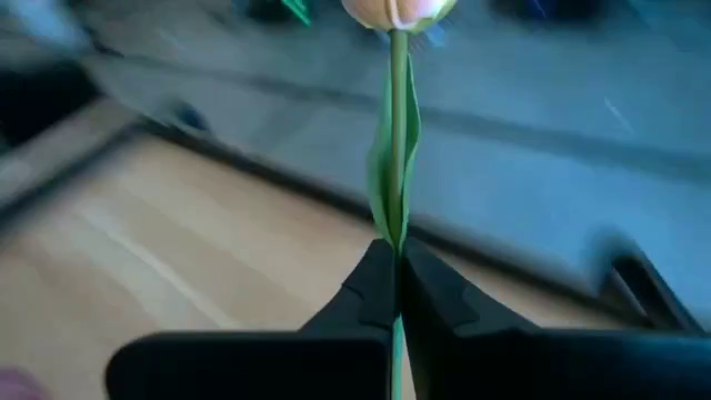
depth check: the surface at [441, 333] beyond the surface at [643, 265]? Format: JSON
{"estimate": false}

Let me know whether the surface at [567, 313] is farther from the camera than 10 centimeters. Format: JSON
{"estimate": true}

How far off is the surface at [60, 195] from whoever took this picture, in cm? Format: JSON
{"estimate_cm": 51.1}

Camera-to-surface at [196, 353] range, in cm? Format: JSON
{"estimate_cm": 3.6}

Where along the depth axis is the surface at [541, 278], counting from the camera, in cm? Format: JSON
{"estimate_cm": 28.7}

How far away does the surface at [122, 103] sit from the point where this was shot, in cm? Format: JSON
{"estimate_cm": 62.5}

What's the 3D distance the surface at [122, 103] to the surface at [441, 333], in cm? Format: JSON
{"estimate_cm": 72.7}

